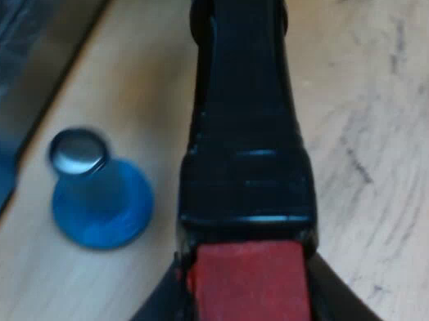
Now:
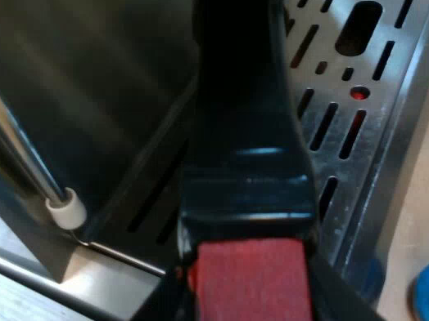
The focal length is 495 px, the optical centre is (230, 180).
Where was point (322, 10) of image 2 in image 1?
out of view
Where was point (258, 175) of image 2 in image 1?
moved
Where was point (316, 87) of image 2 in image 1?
out of view
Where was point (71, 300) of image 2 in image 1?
out of view
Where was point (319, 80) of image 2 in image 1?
out of view
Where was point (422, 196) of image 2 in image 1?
[94, 94]
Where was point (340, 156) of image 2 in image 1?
out of view
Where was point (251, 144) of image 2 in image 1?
moved
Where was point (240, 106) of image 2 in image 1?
moved
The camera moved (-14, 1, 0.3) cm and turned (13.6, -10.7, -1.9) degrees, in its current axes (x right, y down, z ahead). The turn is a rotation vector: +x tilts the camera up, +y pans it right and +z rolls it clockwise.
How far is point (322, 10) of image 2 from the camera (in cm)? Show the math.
Same point in image 1: out of view, so can't triangulate
Depth by eye ≈ 33.7 cm
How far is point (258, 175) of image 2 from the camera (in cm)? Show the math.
Same point in image 1: it moved, so can't triangulate
Depth by eye ≈ 9.6 cm
